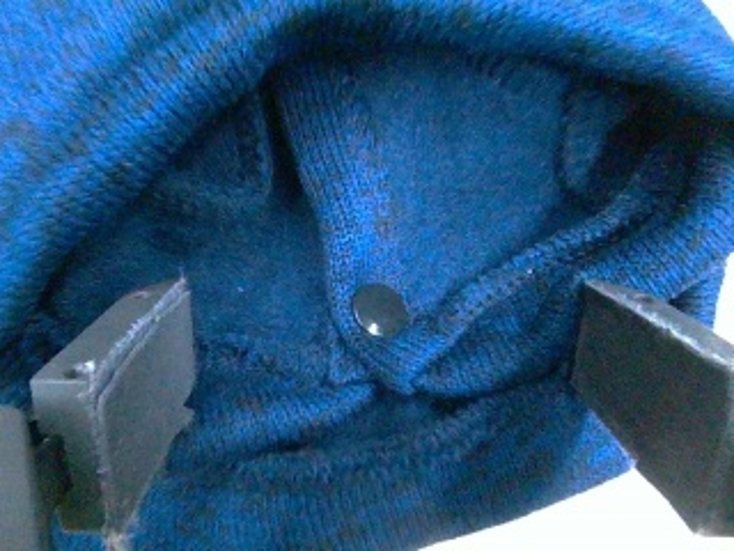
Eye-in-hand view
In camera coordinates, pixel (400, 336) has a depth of 10.1 centimetres.
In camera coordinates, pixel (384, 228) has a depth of 9.9 centimetres.
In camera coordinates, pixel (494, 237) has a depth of 10.4 centimetres.
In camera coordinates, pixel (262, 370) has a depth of 10.4 centimetres.
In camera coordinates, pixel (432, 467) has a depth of 10.3 centimetres.
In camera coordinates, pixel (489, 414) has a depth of 10.5 centimetres.
